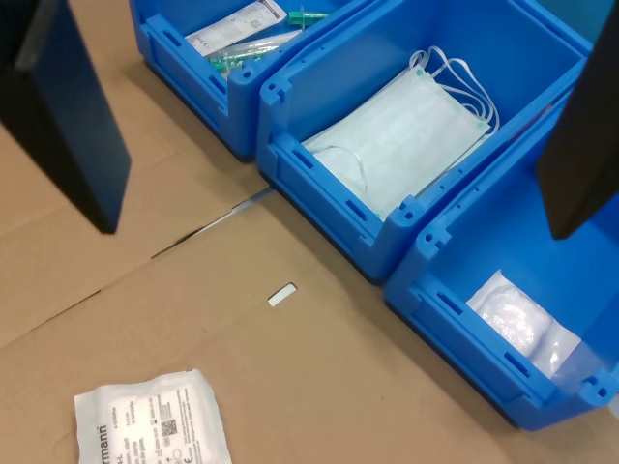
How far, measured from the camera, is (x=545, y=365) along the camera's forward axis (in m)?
0.464

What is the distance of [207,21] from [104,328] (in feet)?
1.023

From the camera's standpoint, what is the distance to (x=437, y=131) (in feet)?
1.809

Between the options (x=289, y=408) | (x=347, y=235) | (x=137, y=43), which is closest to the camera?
(x=289, y=408)

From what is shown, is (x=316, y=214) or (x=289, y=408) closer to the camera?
(x=289, y=408)

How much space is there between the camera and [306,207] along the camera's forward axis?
19.24 inches

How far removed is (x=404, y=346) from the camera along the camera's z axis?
463 mm

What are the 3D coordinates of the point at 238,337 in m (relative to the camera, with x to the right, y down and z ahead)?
(-0.053, 0.078, 0.432)

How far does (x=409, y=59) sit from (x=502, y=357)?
12.04 inches

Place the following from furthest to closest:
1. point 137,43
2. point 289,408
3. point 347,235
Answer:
1. point 137,43
2. point 347,235
3. point 289,408

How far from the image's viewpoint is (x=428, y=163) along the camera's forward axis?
534 mm

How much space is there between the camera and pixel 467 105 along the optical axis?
0.579m

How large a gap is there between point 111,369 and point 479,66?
0.408m

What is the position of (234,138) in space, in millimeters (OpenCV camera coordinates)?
(-64, -76, 495)

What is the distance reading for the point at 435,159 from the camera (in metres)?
0.539

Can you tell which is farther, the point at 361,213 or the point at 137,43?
the point at 137,43

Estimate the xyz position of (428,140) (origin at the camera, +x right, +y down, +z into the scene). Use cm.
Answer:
(10.6, -8.2, 54.5)

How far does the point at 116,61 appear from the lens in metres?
0.552

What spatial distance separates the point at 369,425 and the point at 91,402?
0.609 feet

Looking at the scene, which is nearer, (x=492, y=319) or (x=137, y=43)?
(x=492, y=319)

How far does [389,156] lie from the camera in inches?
20.75

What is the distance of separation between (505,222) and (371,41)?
19.8 centimetres

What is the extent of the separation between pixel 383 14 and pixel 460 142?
14.3 centimetres
